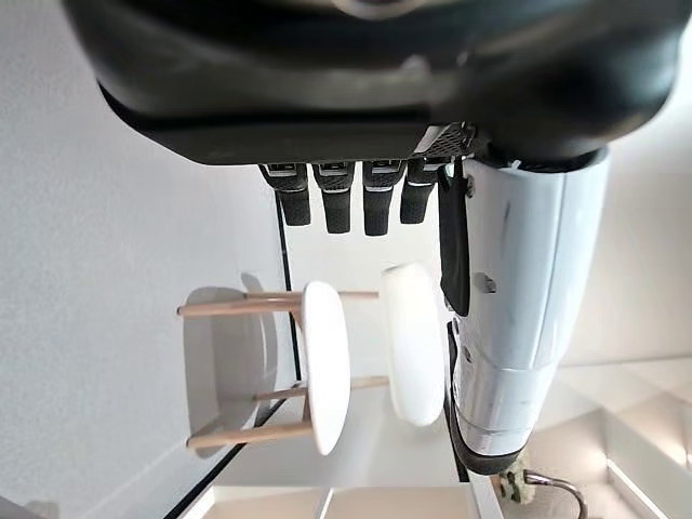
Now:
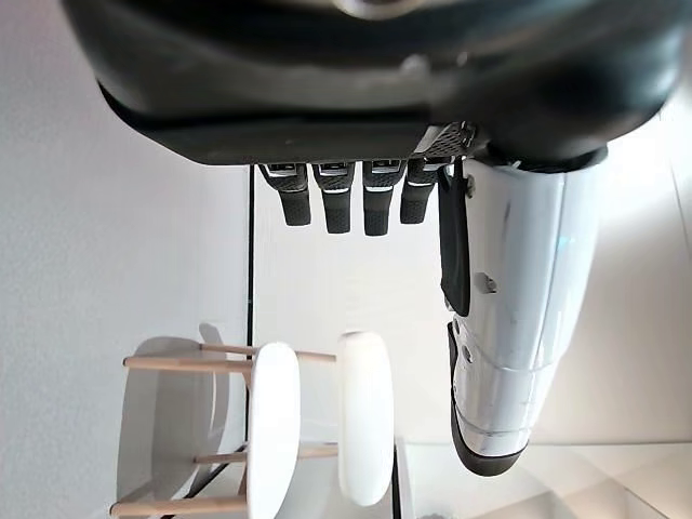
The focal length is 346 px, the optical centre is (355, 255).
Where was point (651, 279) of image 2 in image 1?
out of view
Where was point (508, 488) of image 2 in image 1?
[560, 407]
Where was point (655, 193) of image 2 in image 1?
out of view
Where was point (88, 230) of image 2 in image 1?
[120, 182]
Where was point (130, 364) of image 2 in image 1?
[184, 313]
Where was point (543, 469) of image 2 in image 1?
[593, 387]
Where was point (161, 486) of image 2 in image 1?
[229, 420]
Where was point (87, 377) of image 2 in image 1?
[146, 325]
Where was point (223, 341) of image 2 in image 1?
[264, 288]
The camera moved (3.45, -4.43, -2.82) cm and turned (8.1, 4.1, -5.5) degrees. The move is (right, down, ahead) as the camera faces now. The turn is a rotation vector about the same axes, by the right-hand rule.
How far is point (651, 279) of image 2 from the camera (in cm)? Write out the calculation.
Match in image 1: out of view, so can't triangulate
Depth by eye: about 127.8 cm
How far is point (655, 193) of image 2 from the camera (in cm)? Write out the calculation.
Match in image 1: out of view, so can't triangulate
Depth by eye: about 132.7 cm
